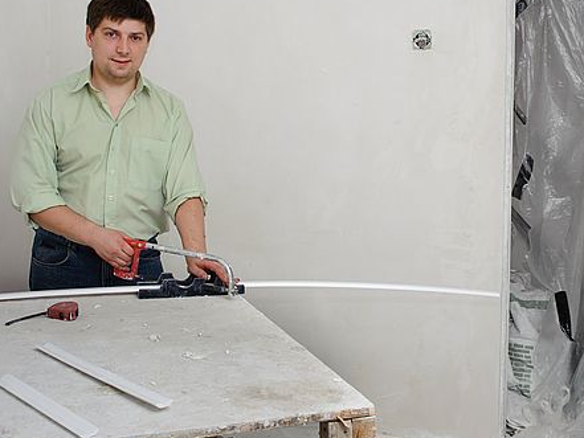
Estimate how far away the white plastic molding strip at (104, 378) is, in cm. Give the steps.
Endpoints: (41, 345), (168, 408)
Real span ≈ 26.7 cm
Apparent span = sqrt((168 - 41)^2 + (408 - 345)^2) = 142 px
Focal length ≈ 900 px
Depth = focal length * real span / apparent span = 900 * 26.7 / 142 = 169.2 cm
